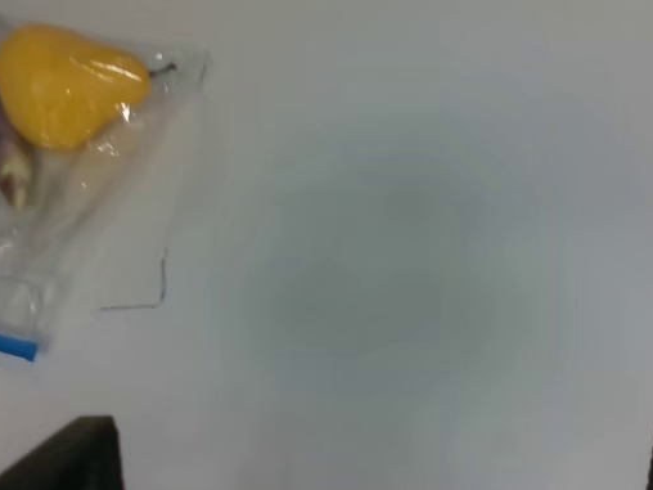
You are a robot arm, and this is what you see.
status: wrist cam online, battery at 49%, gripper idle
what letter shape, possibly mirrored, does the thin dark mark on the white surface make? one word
L
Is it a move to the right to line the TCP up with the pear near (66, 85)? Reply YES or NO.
NO
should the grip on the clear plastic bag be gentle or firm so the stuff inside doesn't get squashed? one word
Gentle
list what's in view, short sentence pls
A clear plastic bag with a yellow pear and another item in it, on a white surface with a dark line mark, plus dark gripper parts at the edges.
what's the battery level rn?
Battery is at 49%
